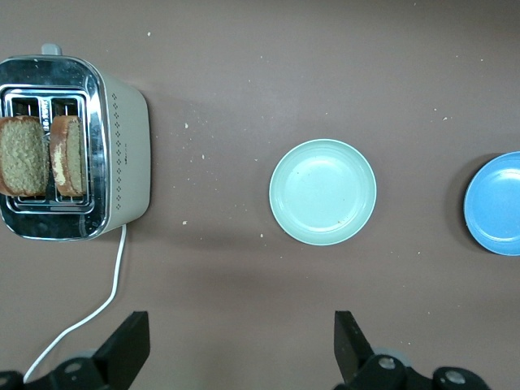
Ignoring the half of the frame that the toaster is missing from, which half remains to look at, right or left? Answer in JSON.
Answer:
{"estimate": "left"}
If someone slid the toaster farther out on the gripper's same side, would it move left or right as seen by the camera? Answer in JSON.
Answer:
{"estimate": "left"}
